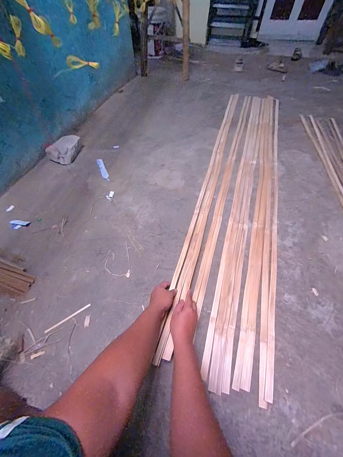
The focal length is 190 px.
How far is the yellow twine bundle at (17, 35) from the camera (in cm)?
61.6
